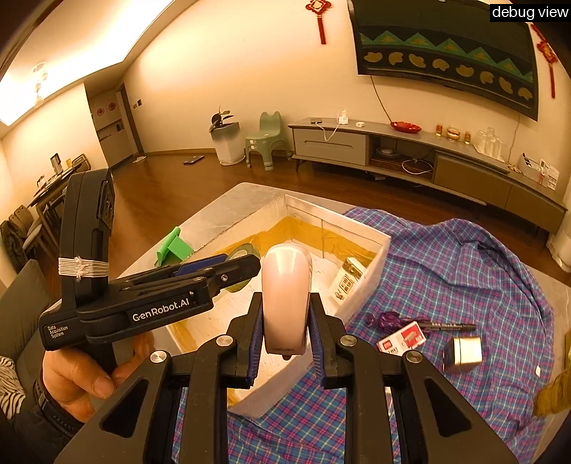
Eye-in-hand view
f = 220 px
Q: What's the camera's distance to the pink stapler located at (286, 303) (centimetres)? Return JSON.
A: {"answer_cm": 10.1}
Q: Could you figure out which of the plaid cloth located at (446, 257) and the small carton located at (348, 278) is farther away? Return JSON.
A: {"answer": "plaid cloth"}
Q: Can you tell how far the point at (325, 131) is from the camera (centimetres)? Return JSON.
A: {"answer_cm": 144.3}
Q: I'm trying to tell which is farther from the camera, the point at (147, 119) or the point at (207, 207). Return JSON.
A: {"answer": "point at (147, 119)"}
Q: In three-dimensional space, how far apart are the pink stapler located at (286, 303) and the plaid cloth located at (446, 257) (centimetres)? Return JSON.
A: {"answer_cm": 46.5}
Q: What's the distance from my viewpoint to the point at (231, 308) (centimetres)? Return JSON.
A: {"answer_cm": 38.3}
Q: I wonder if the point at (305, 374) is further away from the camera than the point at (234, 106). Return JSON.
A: {"answer": false}
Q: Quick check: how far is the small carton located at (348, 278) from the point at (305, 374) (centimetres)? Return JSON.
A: {"answer_cm": 16.0}
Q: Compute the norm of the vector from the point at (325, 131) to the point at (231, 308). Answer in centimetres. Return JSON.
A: {"answer_cm": 146.5}
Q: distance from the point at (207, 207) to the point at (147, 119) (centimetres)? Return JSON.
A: {"answer_cm": 431.4}
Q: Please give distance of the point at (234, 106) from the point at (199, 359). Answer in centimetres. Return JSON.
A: {"answer_cm": 264.3}
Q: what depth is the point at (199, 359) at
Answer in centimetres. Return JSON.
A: {"answer_cm": 6.7}
